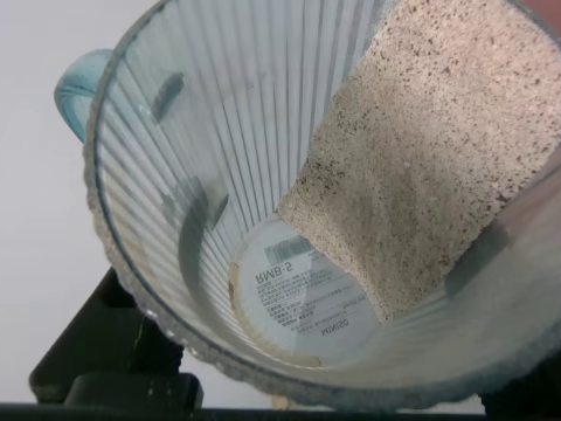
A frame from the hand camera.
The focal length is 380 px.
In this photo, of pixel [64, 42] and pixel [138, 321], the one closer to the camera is pixel [138, 321].
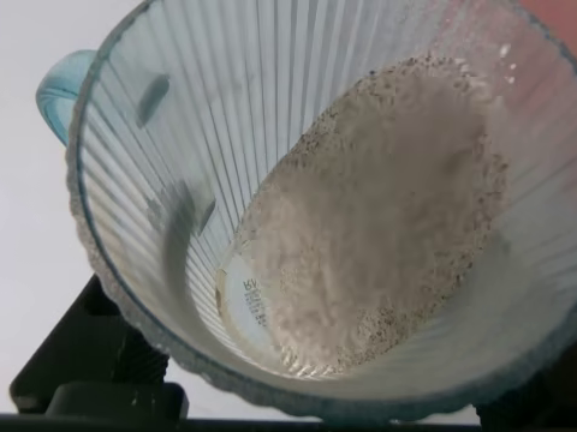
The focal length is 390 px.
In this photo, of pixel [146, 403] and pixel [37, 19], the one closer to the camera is pixel [146, 403].
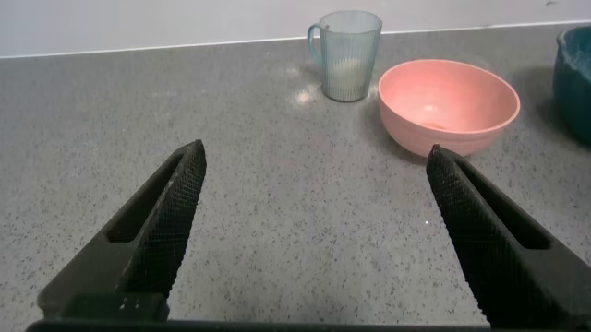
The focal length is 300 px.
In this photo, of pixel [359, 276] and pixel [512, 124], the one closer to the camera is pixel [359, 276].
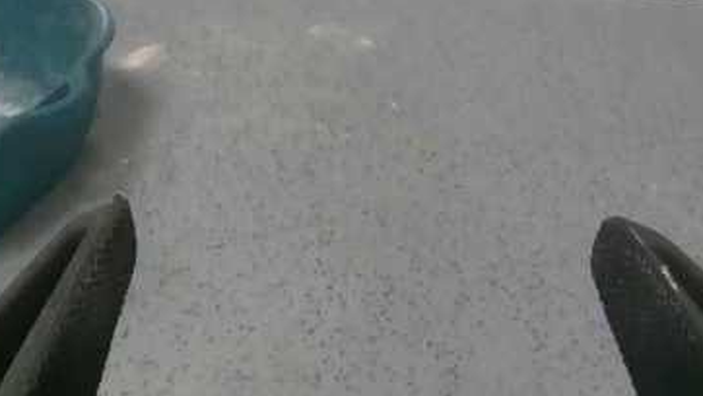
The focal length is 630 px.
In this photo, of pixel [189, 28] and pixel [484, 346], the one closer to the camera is pixel [484, 346].
